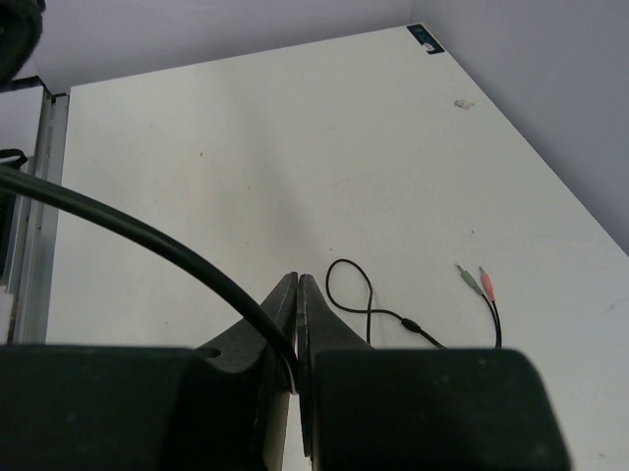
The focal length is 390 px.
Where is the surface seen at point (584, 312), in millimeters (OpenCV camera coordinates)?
(309, 82, 437)

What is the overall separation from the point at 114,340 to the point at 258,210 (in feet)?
0.776

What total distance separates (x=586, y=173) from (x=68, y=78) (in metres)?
0.883

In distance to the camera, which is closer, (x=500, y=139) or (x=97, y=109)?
(x=500, y=139)

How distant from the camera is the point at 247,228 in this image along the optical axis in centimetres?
51.2

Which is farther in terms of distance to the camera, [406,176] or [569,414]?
[406,176]

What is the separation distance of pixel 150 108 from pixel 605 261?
2.347ft

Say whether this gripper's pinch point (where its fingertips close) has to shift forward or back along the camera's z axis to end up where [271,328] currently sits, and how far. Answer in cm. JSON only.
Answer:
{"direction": "back", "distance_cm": 6.2}

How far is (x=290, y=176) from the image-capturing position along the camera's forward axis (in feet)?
1.847

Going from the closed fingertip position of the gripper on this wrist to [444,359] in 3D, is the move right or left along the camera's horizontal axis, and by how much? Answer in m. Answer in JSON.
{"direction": "right", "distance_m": 0.018}

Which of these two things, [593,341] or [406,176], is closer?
[593,341]

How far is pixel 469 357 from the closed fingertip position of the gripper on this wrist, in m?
0.118

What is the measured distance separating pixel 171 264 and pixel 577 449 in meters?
0.478

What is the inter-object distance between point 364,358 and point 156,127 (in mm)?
682

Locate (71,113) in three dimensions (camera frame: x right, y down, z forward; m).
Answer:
(-0.419, -0.221, 0.655)

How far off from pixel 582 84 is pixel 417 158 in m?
0.225

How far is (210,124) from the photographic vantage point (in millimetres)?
631

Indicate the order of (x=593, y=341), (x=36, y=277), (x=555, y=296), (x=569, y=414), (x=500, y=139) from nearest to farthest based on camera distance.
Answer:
(x=569, y=414) < (x=593, y=341) < (x=555, y=296) < (x=36, y=277) < (x=500, y=139)

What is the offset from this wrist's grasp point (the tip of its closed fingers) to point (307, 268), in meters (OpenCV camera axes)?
(-0.003, 0.017, 0.328)

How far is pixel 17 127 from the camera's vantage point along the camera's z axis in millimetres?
635

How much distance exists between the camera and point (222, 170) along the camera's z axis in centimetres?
57.2

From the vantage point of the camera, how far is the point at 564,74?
51.6 cm

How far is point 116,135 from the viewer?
0.620m

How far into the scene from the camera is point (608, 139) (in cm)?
47.9

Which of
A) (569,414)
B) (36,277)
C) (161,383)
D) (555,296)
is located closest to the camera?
(161,383)

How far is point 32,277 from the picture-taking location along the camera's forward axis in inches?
19.03

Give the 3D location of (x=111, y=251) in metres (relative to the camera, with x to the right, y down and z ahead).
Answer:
(-0.263, 0.013, 0.495)
